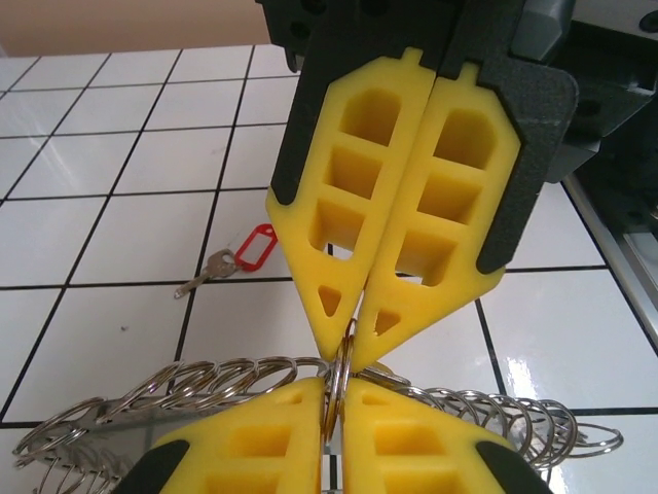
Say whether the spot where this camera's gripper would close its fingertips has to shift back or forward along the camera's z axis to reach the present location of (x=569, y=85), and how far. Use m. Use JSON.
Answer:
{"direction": "back", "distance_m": 0.017}

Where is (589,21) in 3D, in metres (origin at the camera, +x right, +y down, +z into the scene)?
(0.060, -0.052, 0.092)

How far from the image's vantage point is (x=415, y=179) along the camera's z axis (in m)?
0.083

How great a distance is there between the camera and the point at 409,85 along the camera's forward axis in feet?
0.266

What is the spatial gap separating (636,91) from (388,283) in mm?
79

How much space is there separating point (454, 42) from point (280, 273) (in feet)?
0.783

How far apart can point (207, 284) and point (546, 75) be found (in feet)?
0.867

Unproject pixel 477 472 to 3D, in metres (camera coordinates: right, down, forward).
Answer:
(0.021, 0.032, 0.057)

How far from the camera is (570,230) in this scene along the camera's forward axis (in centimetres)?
31.4

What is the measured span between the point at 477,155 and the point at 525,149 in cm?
1.0

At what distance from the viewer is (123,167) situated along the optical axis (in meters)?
0.394

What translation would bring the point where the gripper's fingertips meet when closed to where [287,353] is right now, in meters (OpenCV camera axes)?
(-0.027, 0.032, 0.166)

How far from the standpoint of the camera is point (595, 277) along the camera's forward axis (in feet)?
0.935

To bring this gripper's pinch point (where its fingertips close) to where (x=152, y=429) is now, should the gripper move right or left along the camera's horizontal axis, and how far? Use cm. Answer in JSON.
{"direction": "left", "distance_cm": 9.7}

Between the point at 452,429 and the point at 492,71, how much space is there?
6.6cm

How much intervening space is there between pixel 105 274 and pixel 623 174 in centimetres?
42.8

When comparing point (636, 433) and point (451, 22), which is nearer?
point (451, 22)

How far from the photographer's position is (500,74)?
7.7 cm

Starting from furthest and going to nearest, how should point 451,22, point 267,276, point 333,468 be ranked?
point 267,276, point 333,468, point 451,22

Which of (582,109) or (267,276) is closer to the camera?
(582,109)

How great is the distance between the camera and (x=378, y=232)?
0.084 m

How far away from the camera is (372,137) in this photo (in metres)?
0.094

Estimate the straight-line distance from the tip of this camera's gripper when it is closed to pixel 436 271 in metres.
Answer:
0.038

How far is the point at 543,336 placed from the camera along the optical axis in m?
0.259

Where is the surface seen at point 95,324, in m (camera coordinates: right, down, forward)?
(-0.162, 0.053, 0.282)

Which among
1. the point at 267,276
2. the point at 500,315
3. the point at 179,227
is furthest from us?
the point at 179,227

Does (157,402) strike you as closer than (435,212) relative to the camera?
No
